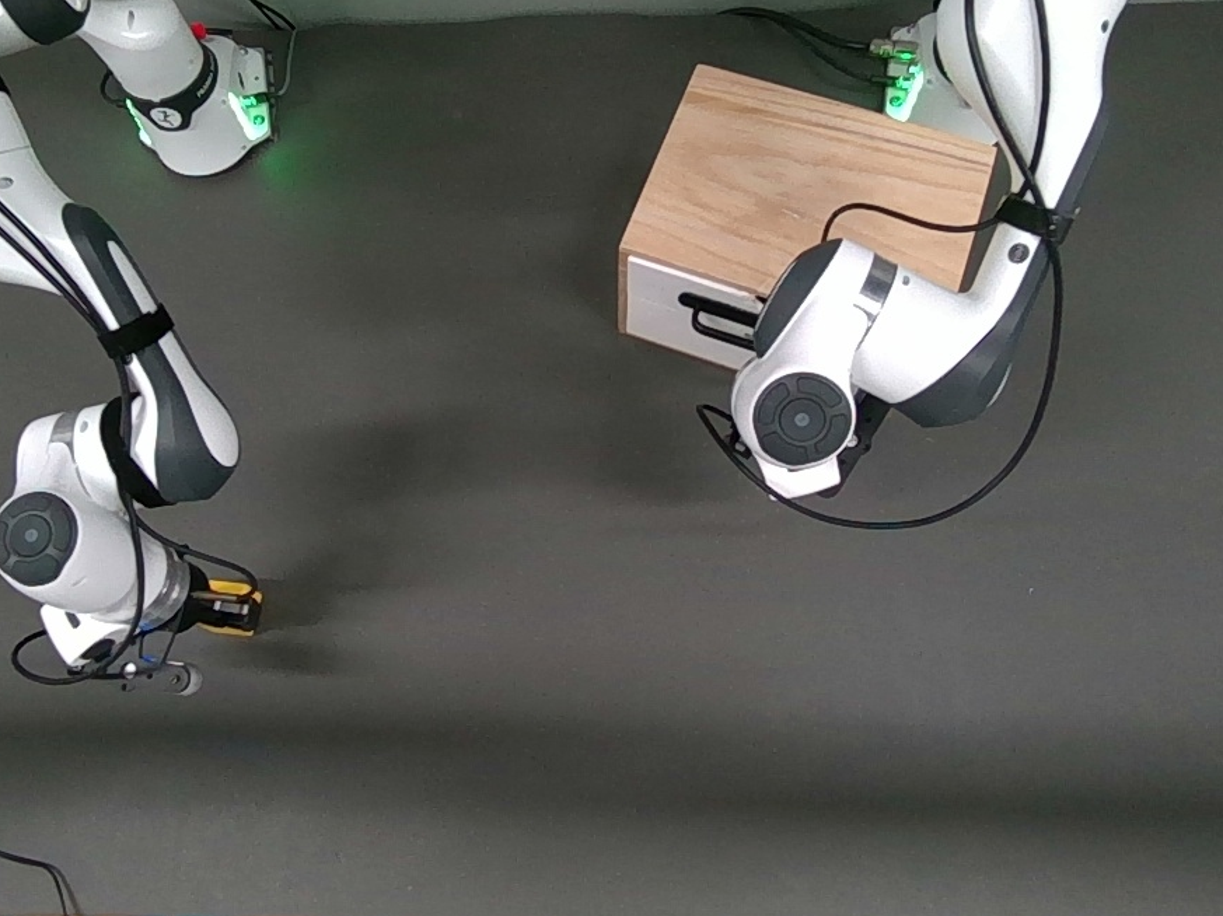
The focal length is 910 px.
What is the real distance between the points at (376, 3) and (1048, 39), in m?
1.027
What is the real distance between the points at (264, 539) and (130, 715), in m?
0.234
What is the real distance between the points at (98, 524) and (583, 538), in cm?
53.1
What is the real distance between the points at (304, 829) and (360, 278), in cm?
66.6
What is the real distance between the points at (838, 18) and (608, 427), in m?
0.711
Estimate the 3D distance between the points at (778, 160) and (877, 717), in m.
0.610
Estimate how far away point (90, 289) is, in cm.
69.6
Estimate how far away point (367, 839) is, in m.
0.968
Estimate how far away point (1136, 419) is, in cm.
108.4
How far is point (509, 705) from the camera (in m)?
1.006
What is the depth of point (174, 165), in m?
1.252
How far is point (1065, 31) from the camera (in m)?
0.573
